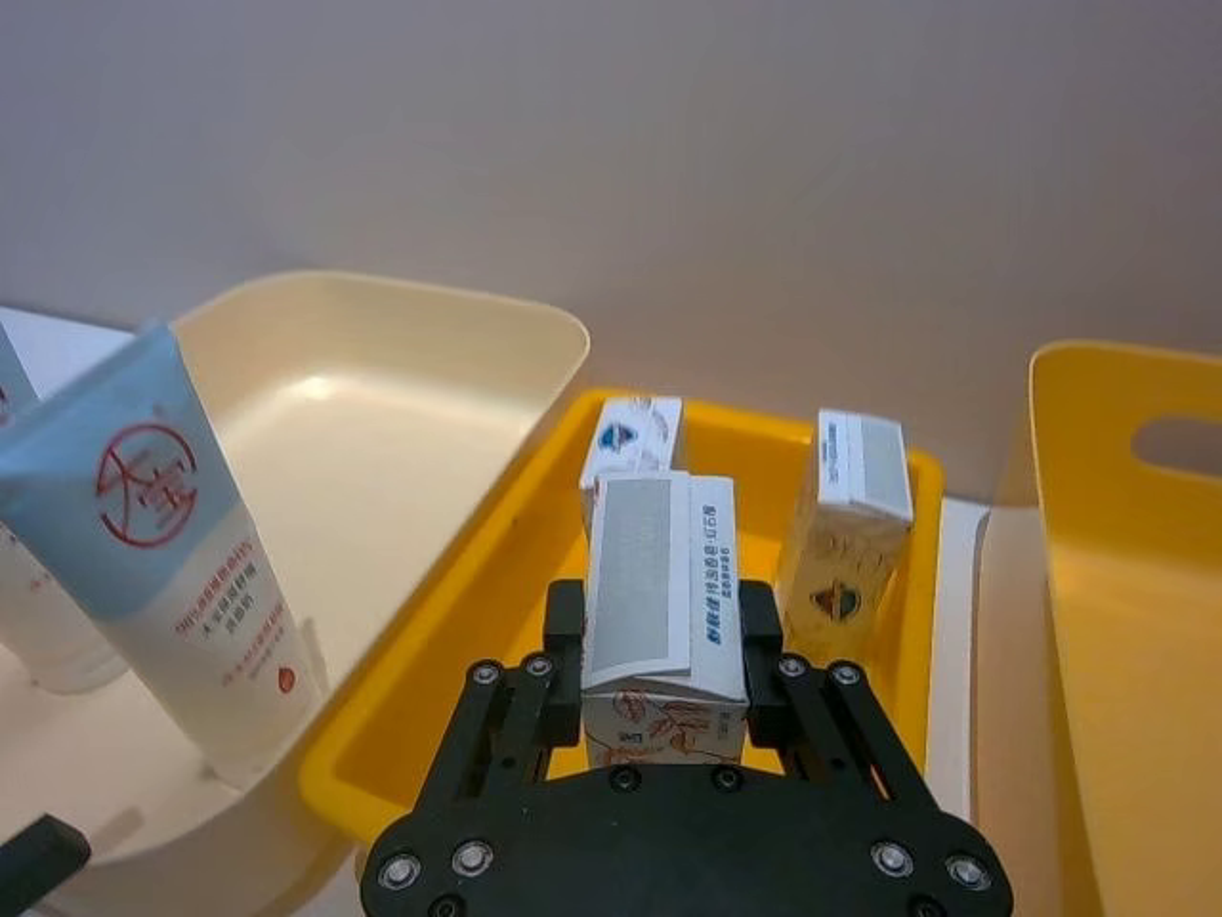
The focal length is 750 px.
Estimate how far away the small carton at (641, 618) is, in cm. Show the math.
Actual size ~ 3.2 cm
Opposite edges: (587, 618), (737, 618)
Size in pixels = 737 - 587 = 150 px
Depth = focal length * actual size / size in pixels = 750 * 3.2 / 150 = 16.0 cm
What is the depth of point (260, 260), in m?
0.52
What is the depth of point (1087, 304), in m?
0.35
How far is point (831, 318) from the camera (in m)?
0.40
